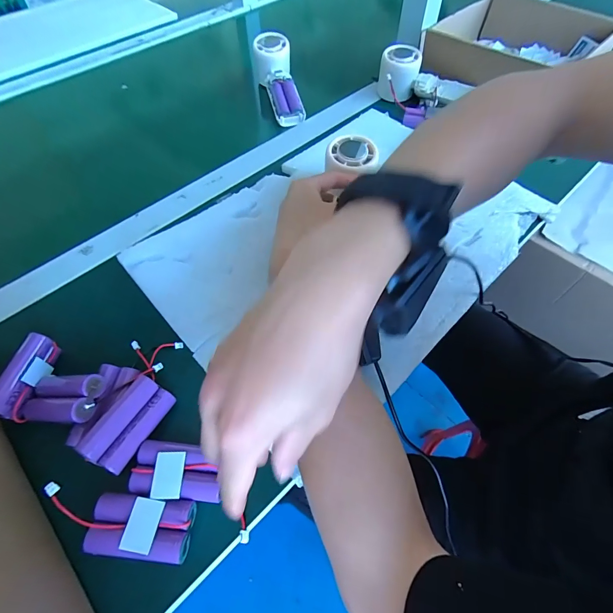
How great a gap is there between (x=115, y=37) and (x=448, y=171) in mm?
805

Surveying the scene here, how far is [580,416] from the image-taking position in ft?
1.185

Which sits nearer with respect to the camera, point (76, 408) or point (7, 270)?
point (76, 408)

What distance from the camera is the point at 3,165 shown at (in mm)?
724

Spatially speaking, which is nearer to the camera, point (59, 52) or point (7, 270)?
point (59, 52)

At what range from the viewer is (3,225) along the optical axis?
785 millimetres

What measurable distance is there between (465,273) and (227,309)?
0.234m

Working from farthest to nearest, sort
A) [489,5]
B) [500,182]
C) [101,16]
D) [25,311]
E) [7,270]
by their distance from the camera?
[7,270] → [101,16] → [489,5] → [25,311] → [500,182]

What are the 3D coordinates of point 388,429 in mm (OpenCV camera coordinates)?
(60, 89, 252)

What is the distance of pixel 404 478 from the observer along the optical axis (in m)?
0.229

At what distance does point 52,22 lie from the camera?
27.52 inches

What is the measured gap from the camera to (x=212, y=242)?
37.3cm

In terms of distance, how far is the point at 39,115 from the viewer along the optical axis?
691 millimetres

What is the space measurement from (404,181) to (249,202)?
0.258 m

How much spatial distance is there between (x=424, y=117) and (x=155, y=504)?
538 mm

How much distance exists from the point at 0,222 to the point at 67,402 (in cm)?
76.5

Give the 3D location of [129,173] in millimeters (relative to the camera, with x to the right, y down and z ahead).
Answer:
(-455, -341, 893)

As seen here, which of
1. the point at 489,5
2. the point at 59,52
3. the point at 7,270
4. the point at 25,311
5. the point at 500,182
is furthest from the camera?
the point at 7,270

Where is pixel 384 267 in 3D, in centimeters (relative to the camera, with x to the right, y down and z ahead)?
(3.9, -2.0, 17.4)

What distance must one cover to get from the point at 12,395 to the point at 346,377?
10.68 inches

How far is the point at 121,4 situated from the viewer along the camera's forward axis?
770mm

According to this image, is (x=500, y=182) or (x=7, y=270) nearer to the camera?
(x=500, y=182)

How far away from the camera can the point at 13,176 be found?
0.745 meters
